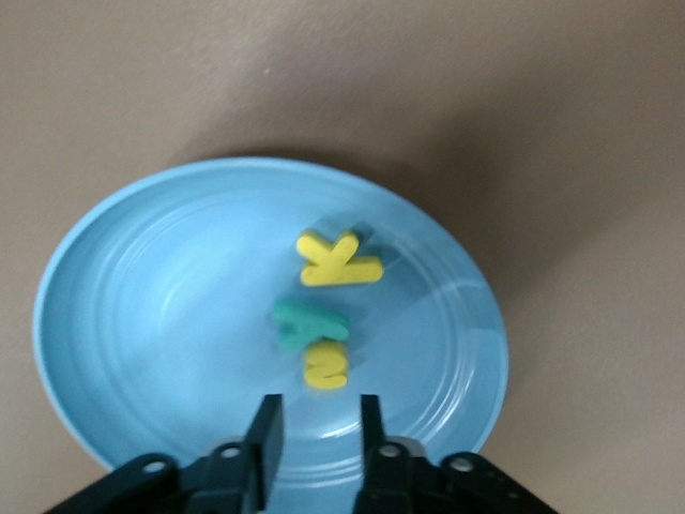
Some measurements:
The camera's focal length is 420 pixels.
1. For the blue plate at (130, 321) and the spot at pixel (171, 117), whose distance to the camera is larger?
blue plate at (130, 321)
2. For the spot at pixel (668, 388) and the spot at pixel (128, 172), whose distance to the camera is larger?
spot at pixel (668, 388)
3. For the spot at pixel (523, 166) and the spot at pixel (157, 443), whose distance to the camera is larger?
spot at pixel (157, 443)
